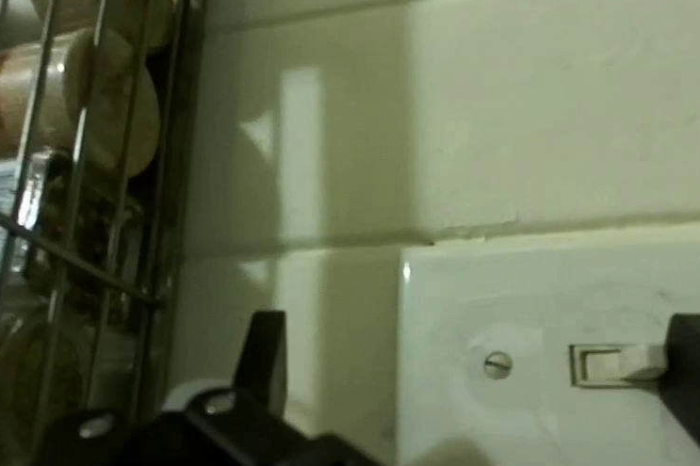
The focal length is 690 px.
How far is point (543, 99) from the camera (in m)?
0.204
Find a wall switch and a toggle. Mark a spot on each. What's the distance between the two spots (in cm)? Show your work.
Wall switch: at (617, 320), depth ≈ 17.4 cm
Toggle: at (641, 361), depth ≈ 16.6 cm
Offset in the image plane ≈ 0.9 cm
Depth offset = 17.4 - 16.6 = 0.8 cm
Distance = √(offset in the image plane² + depth offset²) = √(0.9² + 0.8²) = 1.2 cm
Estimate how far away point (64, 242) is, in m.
0.175
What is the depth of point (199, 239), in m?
0.220
